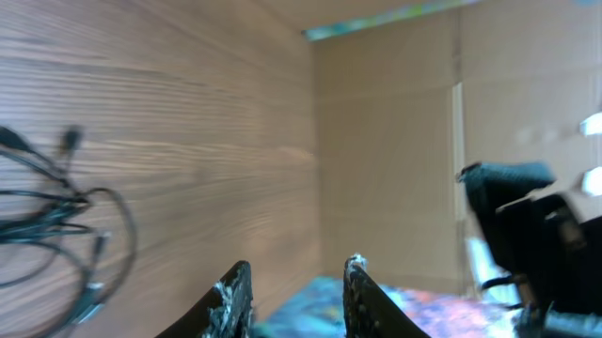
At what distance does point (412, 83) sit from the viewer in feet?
2.978

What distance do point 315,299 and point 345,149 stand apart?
1.790 feet

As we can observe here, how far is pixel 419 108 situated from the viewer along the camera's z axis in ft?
2.953

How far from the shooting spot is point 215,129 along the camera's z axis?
62.9cm

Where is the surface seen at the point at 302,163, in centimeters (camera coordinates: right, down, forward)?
(0.1, -1.7, 95.9)

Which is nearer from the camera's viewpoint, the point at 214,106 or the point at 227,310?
the point at 227,310

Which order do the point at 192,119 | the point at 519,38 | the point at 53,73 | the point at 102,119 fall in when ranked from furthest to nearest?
the point at 519,38 → the point at 192,119 → the point at 102,119 → the point at 53,73

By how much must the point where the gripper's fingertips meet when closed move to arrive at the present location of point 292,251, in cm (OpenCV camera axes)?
(-2.8, 20.2, 78.5)

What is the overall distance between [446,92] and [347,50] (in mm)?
342

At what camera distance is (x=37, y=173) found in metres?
0.360

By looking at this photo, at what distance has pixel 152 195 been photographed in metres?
0.495

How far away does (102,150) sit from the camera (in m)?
0.429

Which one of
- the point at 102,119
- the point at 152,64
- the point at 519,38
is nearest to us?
the point at 102,119

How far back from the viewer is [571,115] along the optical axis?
735 mm

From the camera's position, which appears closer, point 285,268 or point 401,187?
point 285,268

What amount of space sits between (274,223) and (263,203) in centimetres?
7.2

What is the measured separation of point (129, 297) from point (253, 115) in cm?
45.5

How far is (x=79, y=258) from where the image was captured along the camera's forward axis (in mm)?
397

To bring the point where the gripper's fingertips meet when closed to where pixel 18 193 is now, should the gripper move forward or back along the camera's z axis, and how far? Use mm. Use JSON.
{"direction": "forward", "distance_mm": 250}

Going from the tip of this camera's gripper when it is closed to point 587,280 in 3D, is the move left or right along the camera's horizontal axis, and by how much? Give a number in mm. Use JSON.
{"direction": "right", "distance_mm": 193}

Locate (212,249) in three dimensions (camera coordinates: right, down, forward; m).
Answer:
(-0.179, 0.159, 0.607)

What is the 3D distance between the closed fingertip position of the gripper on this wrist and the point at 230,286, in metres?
0.028

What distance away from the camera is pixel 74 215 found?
39.4 cm

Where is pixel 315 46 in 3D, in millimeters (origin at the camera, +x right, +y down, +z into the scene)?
(47, -426, 1055)

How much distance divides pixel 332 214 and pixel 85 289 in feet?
2.456

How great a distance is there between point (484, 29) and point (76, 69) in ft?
3.047
